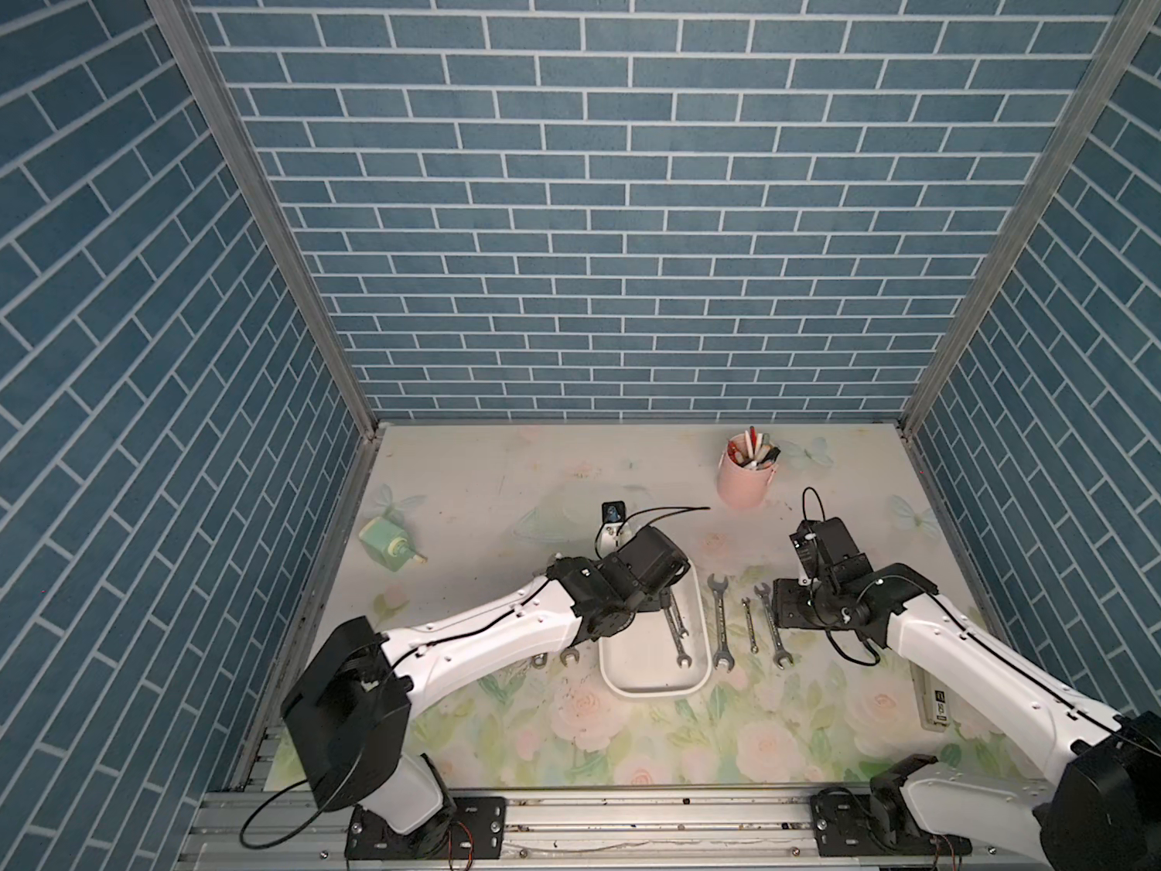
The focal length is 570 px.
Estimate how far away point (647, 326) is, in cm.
107.9
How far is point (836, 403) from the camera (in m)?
1.225
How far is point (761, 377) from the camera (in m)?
1.179
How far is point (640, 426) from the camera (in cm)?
126.7
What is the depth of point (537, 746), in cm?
81.8
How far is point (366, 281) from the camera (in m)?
1.012
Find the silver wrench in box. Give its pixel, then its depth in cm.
(782, 657), 90.6 cm
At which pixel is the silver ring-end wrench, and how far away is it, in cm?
(683, 660), 89.6 cm
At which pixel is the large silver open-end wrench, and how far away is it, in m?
(725, 653), 0.909 m
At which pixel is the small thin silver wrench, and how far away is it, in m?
(755, 648), 0.912 m
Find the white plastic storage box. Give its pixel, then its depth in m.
(639, 660), 0.896 m
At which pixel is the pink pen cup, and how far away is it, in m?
(747, 470), 1.007 m
